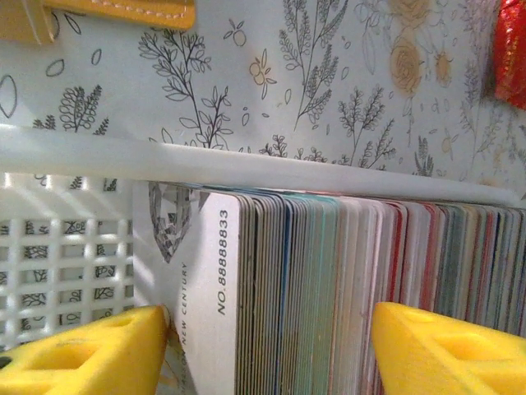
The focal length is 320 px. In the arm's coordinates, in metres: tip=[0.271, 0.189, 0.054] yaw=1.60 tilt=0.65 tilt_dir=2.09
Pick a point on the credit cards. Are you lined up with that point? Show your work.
Credit cards: pixel (345, 288)
Going straight down, the gripper lands at: (269, 319)
Offset right in the picture ≈ 0.016 m
Offset up in the picture ≈ 0.011 m
Picture right, in the arm's axes = (cos(yaw), sin(yaw)) = (cos(1.60), sin(1.60)) = (-0.029, 1.000)
Picture up, in the arm's axes = (-sin(yaw), cos(yaw)) = (-1.000, -0.029)
Move = offset right × picture right + offset up × picture up = 0.016 × (-0.029, 1.000) + 0.011 × (-1.000, -0.029) = (-0.011, 0.016) m
New position = tip + move = (0.271, 0.189) + (-0.011, 0.016) = (0.260, 0.205) m
Distance to move = √((-0.011)² + 0.016²) = 0.019 m
Lined up (within 0.02 m)? 0.019 < 0.02, so yes
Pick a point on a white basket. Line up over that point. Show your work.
White basket: pixel (65, 248)
Going straight down, the gripper lands at: (269, 319)
Offset right in the picture ≈ -0.047 m
Offset up in the picture ≈ 0.020 m
Picture right, in the arm's axes = (cos(yaw), sin(yaw)) = (cos(1.60), sin(1.60)) = (-0.029, 1.000)
Picture up, in the arm's axes = (-sin(yaw), cos(yaw)) = (-1.000, -0.029)
Move = offset right × picture right + offset up × picture up = -0.047 × (-0.029, 1.000) + 0.020 × (-1.000, -0.029) = (-0.019, -0.048) m
New position = tip + move = (0.271, 0.189) + (-0.019, -0.048) = (0.252, 0.141) m
Distance to move = √((-0.019)² + (-0.048)²) = 0.052 m
Lined up to begin with (within 0.02 m)? 0.052 ≥ 0.02, so no
